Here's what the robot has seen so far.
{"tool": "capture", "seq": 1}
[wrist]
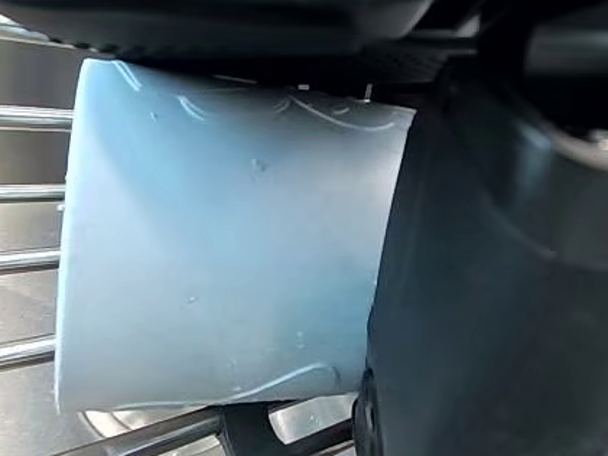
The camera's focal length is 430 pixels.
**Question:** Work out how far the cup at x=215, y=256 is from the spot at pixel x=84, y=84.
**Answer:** 1.4 in

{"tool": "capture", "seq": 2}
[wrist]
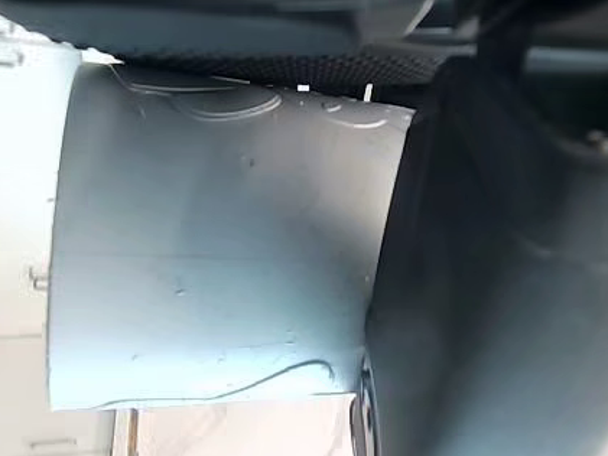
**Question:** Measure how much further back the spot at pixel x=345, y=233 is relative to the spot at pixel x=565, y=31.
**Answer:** 1.3 in

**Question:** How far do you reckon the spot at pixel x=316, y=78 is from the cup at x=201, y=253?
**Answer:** 1.5 in

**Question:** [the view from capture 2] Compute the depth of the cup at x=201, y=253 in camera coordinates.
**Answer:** 2.7 in

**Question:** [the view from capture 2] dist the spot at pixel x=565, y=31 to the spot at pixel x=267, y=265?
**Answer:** 2.0 in

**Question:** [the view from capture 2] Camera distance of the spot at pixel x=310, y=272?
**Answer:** 2.9 in

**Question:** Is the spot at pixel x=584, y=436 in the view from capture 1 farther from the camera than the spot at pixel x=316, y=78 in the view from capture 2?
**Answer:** no

